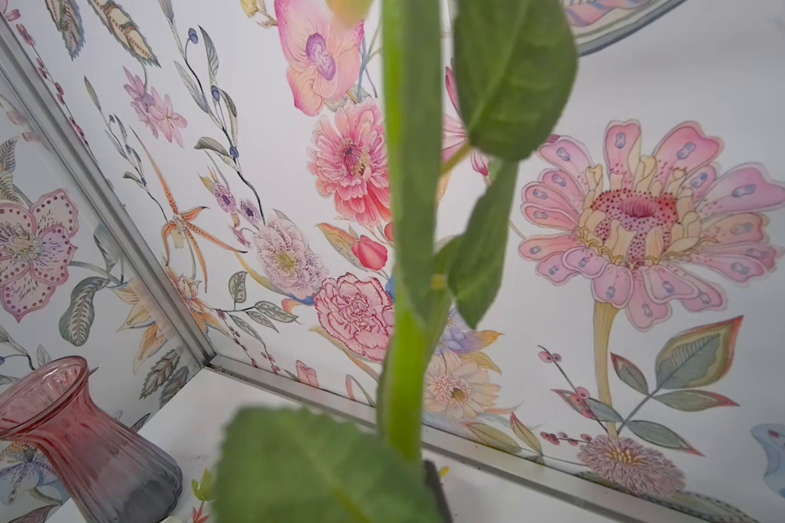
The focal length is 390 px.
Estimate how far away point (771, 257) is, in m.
0.235
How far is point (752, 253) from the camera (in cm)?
23.8
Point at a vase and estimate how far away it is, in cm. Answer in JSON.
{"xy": [120, 477], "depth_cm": 44.7}
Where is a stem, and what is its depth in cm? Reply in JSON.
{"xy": [605, 310], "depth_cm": 30.6}
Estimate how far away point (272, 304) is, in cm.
55.8
